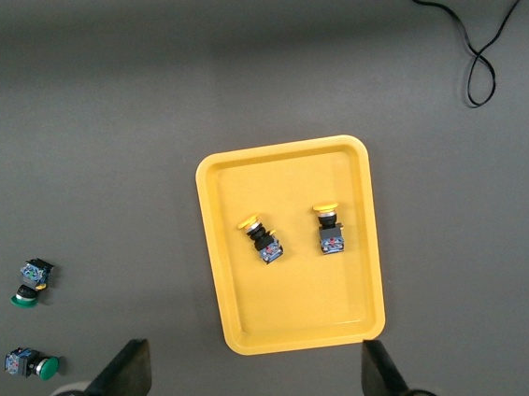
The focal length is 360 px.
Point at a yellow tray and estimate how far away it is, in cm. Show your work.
Location: (310, 299)
Edge pixels: (279, 144), (306, 347)
Apparent span = √((306 − 279)² + (347 − 144)²) = 205 px
True span ≈ 33.6 cm
Depth = focal length × true span / apparent span = 360 × 33.6 / 205 = 59.0 cm
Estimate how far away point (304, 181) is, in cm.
58.3
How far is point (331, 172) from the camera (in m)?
0.579
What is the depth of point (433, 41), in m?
0.542
